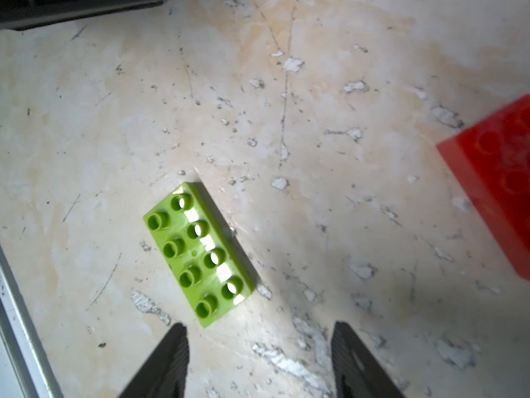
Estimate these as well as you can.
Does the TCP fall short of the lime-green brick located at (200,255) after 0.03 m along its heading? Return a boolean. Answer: true
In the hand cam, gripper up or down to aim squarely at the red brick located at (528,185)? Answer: up
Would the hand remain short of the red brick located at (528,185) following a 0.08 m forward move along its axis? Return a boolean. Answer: false
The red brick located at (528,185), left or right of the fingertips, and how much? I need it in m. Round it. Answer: 0.10 m right
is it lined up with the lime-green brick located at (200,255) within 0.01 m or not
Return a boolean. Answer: false
